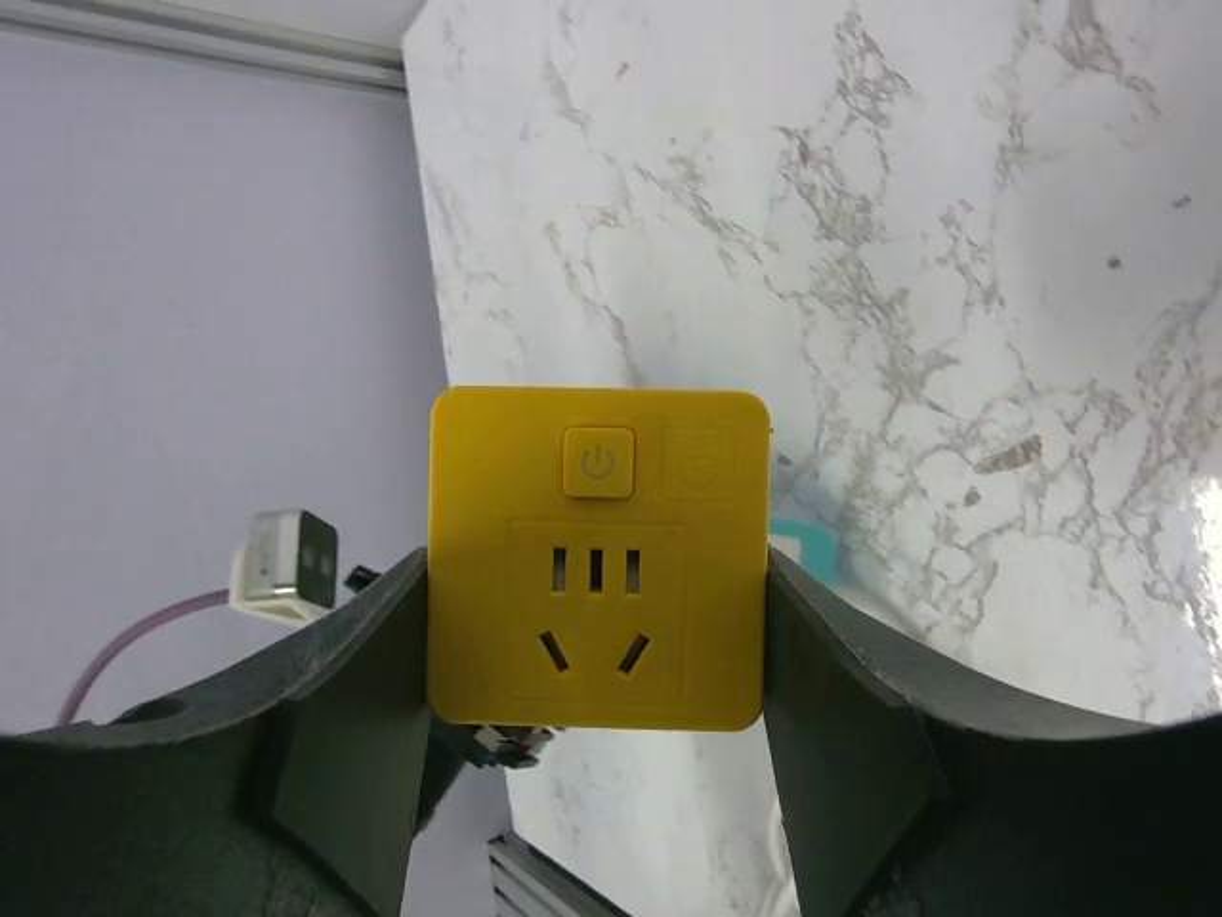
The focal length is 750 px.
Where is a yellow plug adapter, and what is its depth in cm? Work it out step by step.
Pixel: (600, 514)
Opposite edges: (428, 555), (766, 561)
Apparent size = √((766 − 428)² + (561 − 555)²) = 338 px
Real size ≈ 5.8 cm
Depth = focal length × real size / apparent size = 750 × 5.8 / 338 = 12.9 cm
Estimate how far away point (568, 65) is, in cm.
45.4
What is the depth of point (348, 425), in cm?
65.3
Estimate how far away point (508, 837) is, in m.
0.685
